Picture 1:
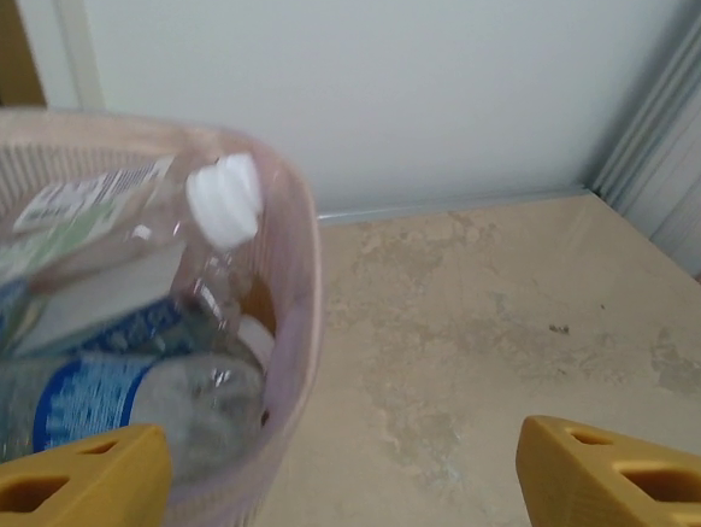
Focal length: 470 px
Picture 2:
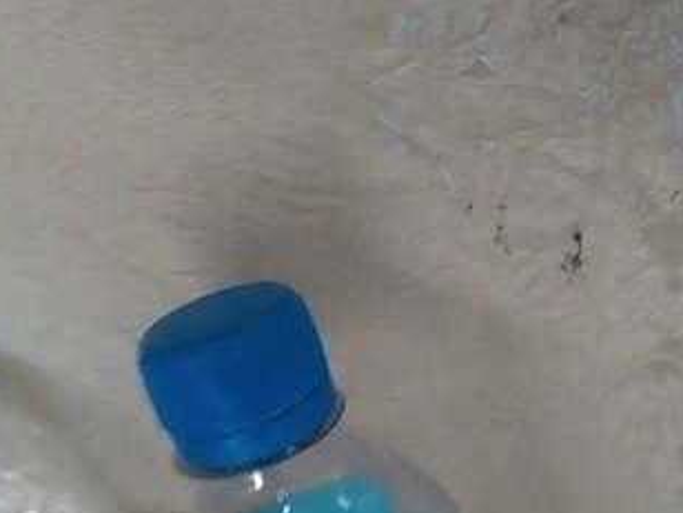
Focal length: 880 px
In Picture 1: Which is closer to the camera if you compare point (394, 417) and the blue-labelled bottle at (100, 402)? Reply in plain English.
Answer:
The blue-labelled bottle at (100, 402) is closest.
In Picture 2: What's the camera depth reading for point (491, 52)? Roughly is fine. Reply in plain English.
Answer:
Close to 17 centimetres.
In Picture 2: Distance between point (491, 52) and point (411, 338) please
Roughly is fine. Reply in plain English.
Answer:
Somewhere around 6 centimetres.
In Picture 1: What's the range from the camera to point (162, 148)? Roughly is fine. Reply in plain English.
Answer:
Approximately 31 centimetres.
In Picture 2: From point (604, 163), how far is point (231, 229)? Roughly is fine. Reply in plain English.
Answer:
Roughly 8 centimetres.
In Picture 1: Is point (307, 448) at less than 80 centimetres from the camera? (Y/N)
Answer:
Y
